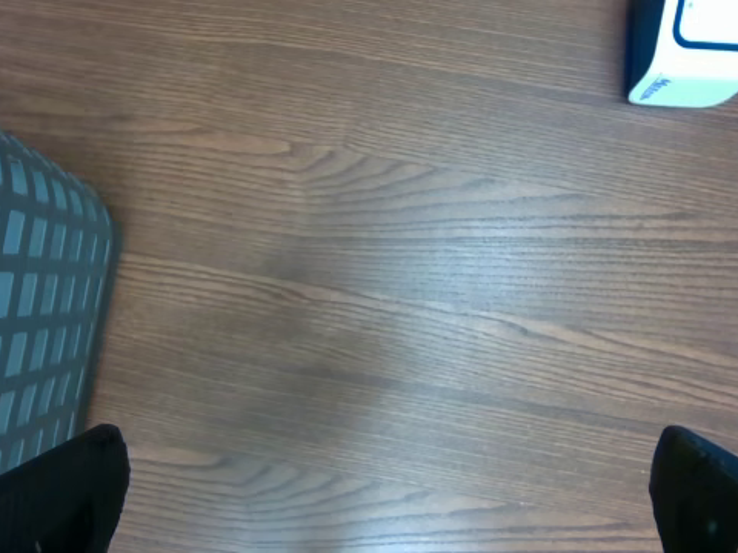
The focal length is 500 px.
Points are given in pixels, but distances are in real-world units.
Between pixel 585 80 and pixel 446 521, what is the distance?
418 mm

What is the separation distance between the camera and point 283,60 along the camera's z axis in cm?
45.8

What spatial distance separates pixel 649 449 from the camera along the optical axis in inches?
17.13

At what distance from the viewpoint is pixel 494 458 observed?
437mm

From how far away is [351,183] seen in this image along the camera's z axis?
0.451 metres

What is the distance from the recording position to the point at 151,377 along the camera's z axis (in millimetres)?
445

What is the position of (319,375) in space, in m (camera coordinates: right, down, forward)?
(-0.044, 0.088, 0.443)

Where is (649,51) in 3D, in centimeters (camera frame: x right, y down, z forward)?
(23.0, -18.5, 40.0)

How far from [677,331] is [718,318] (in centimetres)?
4.0

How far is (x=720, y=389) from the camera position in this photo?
43.7cm

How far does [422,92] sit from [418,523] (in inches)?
15.16

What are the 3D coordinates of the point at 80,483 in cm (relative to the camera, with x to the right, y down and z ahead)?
(-4.6, 3.3, 7.9)

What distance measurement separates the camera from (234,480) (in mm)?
440

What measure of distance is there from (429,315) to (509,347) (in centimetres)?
7.7

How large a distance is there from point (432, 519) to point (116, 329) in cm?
32.7

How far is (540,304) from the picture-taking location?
0.443 metres

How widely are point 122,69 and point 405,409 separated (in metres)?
0.401

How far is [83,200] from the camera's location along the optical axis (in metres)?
0.371
